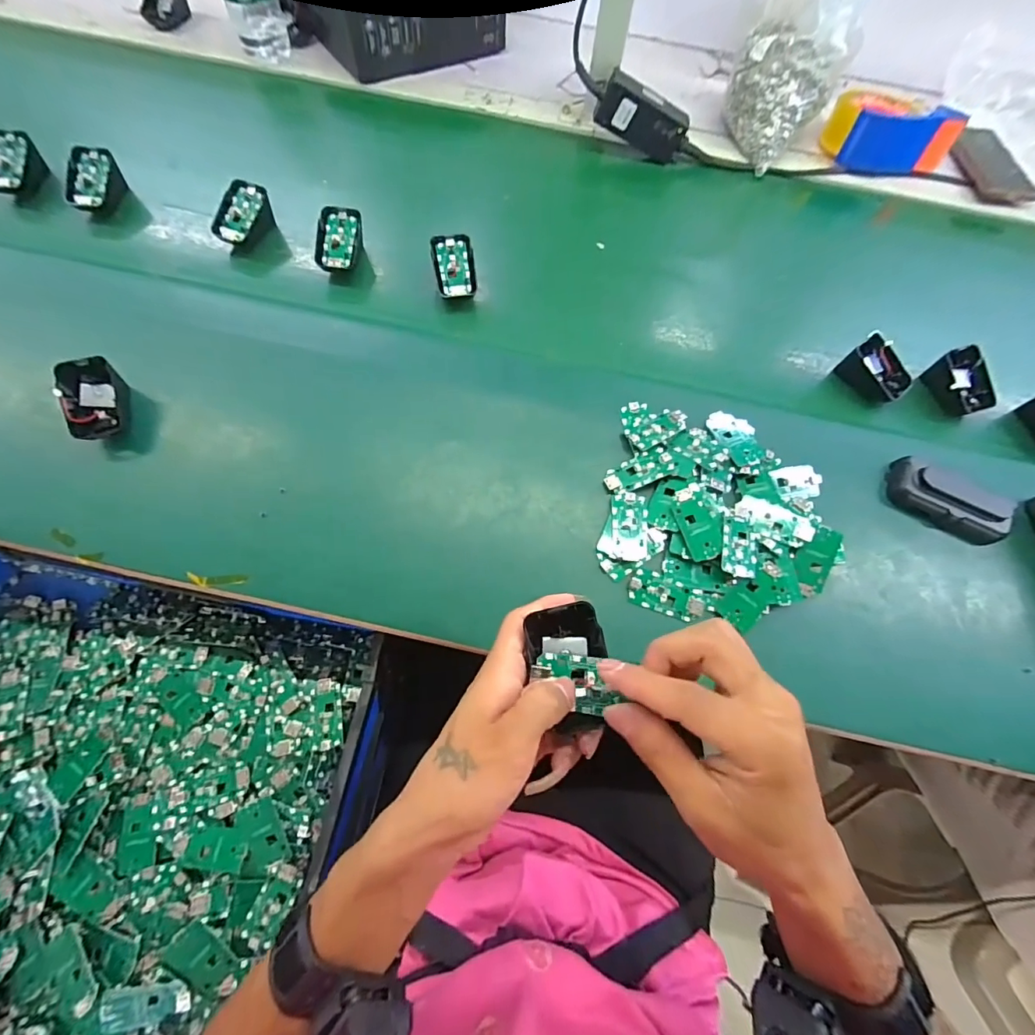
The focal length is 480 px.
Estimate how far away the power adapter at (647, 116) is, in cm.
60.4
